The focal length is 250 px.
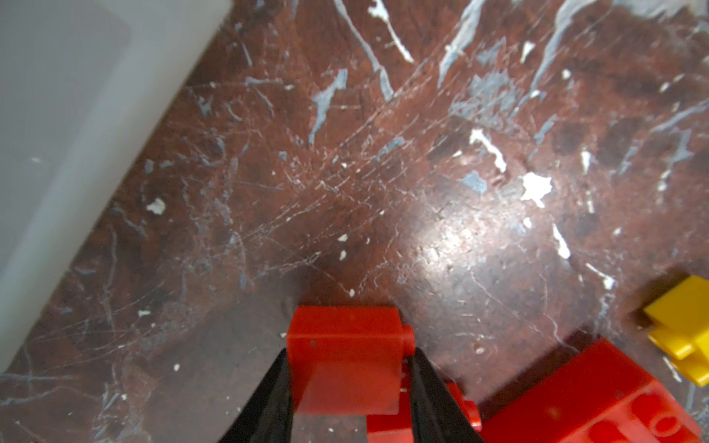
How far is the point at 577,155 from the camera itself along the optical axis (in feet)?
0.260

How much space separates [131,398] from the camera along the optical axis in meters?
0.109

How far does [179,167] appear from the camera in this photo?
8.2 cm

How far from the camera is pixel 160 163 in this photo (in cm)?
8.2

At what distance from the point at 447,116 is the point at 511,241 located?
0.047m

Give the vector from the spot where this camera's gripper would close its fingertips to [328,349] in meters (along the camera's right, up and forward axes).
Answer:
(-0.007, 0.011, -0.012)

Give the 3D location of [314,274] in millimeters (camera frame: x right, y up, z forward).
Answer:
(-14, -19, 92)

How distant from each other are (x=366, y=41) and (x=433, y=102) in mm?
25

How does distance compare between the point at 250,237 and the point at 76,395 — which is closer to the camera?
the point at 250,237

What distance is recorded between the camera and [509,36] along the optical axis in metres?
0.071

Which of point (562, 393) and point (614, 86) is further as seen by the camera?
point (562, 393)

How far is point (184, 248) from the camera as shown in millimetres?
89

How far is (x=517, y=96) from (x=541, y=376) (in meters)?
0.104

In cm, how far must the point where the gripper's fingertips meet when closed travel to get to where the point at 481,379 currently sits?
5.6

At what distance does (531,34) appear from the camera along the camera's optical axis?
0.231 feet

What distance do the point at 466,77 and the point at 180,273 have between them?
11.5cm

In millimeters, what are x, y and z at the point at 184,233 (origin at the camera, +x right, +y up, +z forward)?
(-60, -4, 88)

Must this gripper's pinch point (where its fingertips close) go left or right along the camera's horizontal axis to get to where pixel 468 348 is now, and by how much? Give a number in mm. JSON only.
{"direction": "right", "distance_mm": 47}

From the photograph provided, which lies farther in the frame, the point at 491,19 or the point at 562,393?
the point at 562,393

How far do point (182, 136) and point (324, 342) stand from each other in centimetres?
7.7

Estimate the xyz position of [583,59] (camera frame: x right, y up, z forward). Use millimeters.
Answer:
(67, 43, 72)

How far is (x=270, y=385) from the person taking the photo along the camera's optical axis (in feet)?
0.239

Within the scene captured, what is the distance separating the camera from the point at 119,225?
0.287ft

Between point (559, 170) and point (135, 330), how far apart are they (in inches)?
6.49

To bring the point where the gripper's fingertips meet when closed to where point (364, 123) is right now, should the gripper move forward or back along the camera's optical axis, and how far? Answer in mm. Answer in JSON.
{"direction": "back", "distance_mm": 17}
